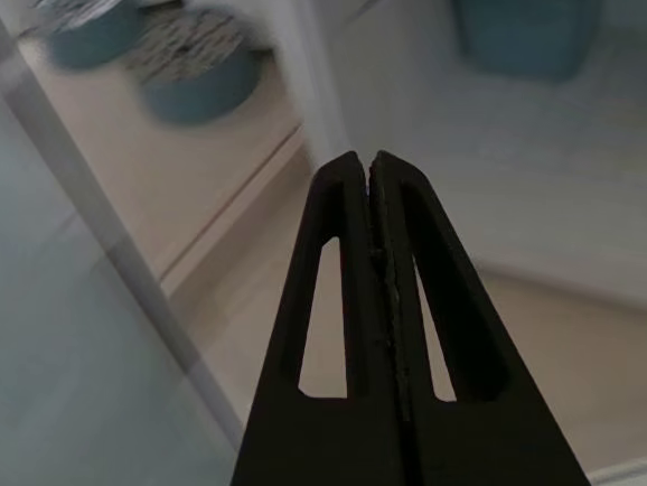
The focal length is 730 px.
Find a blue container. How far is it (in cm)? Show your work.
Pixel: (87, 11)
Opposite edges: (46, 39), (138, 2)
Size in pixels = √((138 − 46)² + (39 − 2)²) = 99 px
Real size ≈ 10.9 cm
Depth = focal length × real size ÷ size in pixels = 730 × 10.9 ÷ 99 = 80.4 cm
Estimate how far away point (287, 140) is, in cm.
57.5
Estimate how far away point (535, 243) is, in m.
0.416
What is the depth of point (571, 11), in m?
0.456
